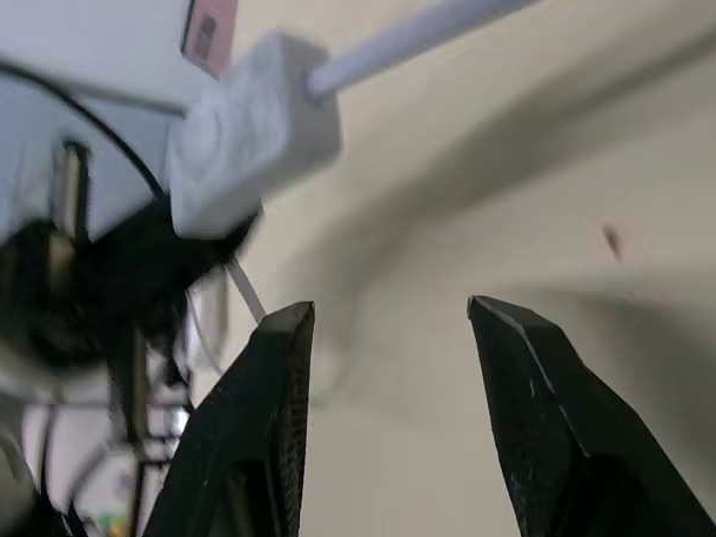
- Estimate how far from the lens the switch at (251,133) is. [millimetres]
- From the lens, the switch at (251,133) is about 111 millimetres away.
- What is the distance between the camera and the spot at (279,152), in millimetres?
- From the viewpoint of this photo, the spot at (279,152) is 106 millimetres away.
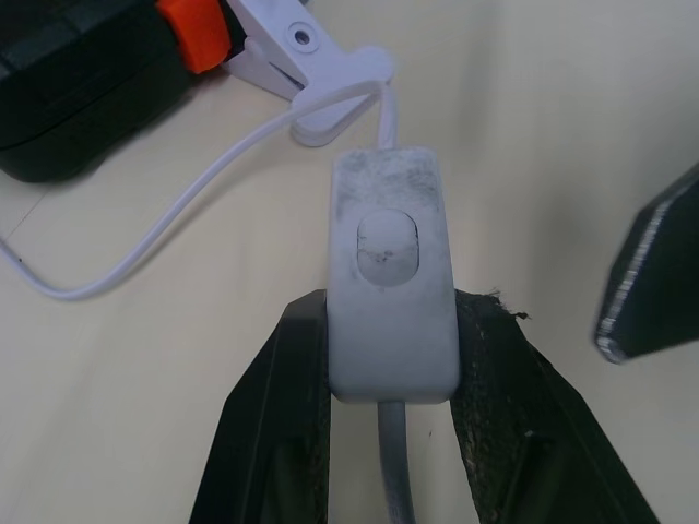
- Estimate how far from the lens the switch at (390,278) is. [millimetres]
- From the lens, the switch at (390,278) is about 80 millimetres away.
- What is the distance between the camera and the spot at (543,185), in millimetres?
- From the viewpoint of this photo, the spot at (543,185) is 208 millimetres away.
